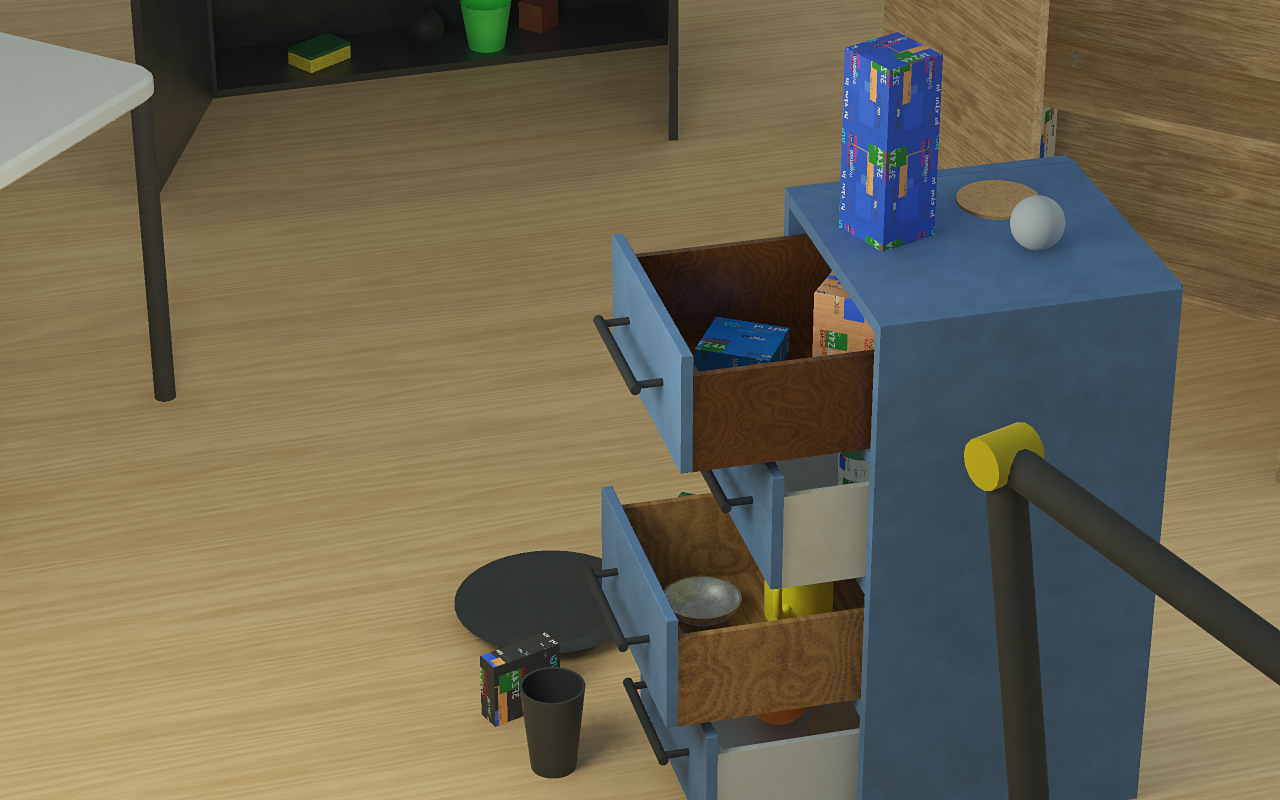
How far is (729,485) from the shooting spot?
11.289ft

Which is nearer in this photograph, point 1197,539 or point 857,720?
point 857,720

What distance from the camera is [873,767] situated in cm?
344.4

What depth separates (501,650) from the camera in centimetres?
366.4

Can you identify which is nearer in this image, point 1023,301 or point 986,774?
point 1023,301

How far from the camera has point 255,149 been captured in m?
4.99

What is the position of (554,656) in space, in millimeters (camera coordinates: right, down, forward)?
(-95, 286, 3680)

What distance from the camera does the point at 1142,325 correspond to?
10.699ft

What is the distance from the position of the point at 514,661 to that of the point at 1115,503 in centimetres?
71.1

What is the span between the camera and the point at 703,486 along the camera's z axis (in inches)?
162.48

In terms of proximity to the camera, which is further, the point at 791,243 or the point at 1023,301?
the point at 791,243

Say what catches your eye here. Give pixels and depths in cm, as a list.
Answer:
- box [740, 344]: 340.5 cm

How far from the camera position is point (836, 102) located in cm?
513.9

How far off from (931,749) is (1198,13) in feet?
4.94

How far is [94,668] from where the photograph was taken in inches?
148.63

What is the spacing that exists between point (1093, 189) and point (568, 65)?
1934 millimetres

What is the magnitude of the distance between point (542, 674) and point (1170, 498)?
939mm

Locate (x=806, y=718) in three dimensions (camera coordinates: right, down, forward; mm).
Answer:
(185, 353, 3655)
